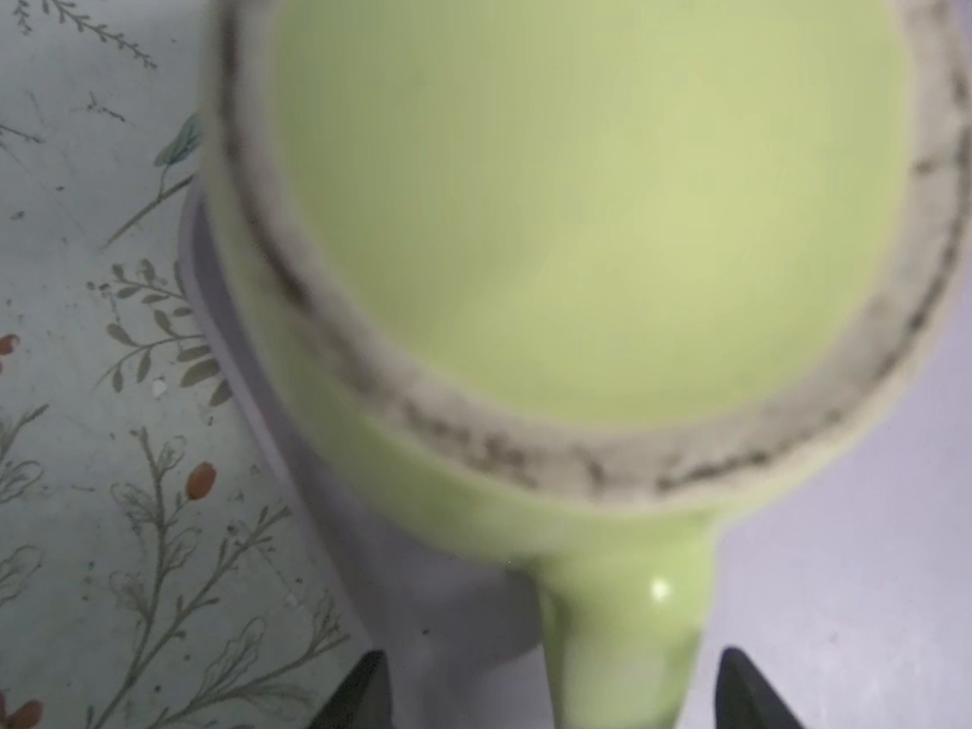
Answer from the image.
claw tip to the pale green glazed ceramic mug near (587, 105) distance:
8.5cm
